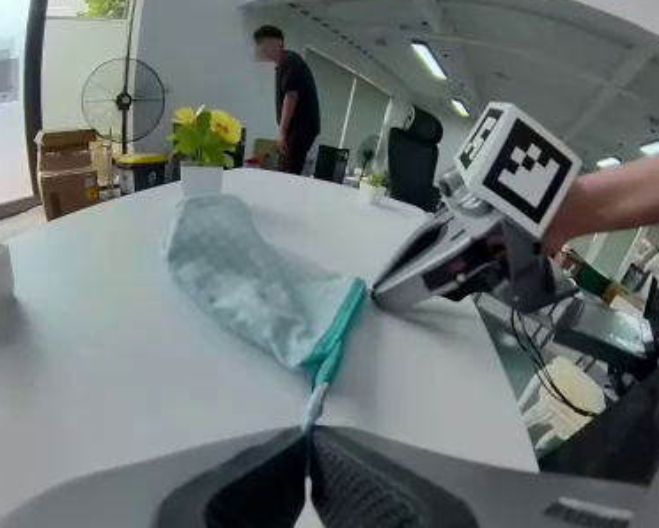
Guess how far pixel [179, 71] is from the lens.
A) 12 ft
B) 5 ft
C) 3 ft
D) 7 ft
D
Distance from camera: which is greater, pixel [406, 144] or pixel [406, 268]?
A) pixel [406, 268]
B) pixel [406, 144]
B
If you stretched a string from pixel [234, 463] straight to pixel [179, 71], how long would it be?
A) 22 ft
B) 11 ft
B
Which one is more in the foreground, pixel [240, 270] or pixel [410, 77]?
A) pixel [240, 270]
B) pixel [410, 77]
A
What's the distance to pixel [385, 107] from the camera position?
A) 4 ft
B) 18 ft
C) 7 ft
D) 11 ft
B
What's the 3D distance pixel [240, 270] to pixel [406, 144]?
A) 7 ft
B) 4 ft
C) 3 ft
B
